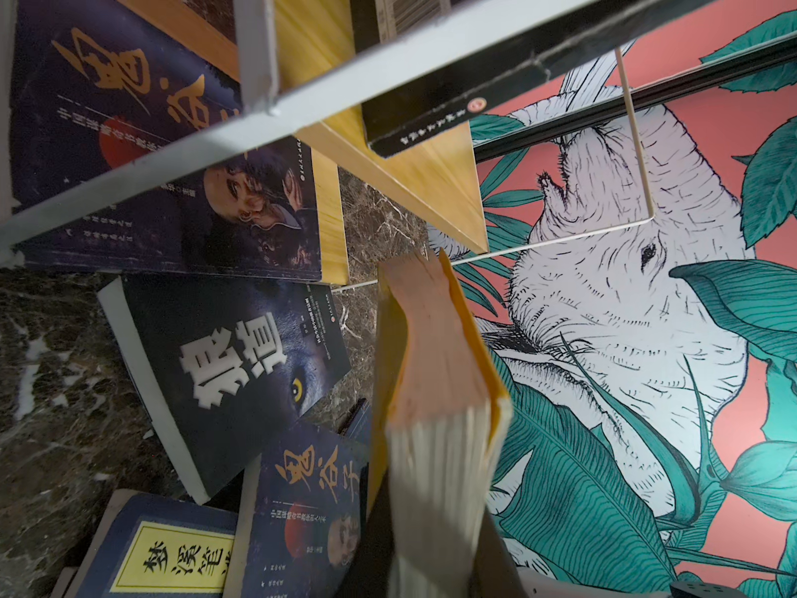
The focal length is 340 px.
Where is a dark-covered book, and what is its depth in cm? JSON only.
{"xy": [233, 347], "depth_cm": 27.4}
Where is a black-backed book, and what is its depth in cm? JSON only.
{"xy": [415, 110], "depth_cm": 11.4}
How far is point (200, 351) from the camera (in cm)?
24.7
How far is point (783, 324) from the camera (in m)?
0.637
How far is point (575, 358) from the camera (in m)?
0.768
